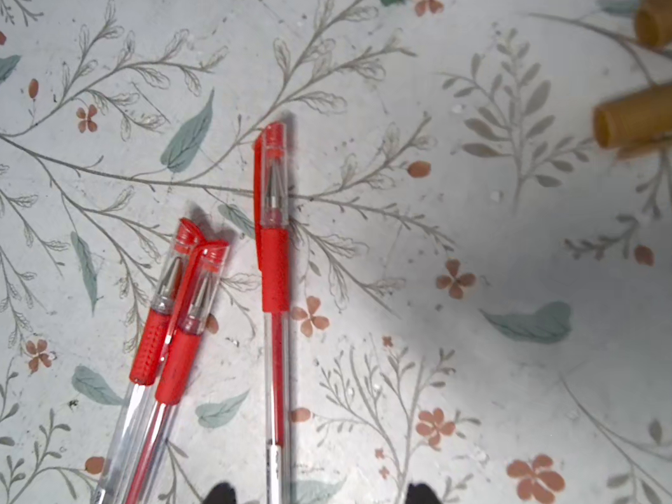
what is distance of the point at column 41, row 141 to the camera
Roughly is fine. Around 19 cm.
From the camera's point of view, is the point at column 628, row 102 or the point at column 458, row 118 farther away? The point at column 458, row 118 is further.
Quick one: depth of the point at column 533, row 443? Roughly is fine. Close to 14 cm.
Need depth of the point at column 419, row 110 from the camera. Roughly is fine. 15 cm.
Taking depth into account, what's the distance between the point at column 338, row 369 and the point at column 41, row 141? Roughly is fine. They're about 16 cm apart.
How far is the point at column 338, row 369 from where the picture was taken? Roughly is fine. It's roughly 16 cm from the lens.
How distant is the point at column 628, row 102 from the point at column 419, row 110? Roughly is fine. 6 cm
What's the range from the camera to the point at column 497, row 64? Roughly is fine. I'd say 15 cm.
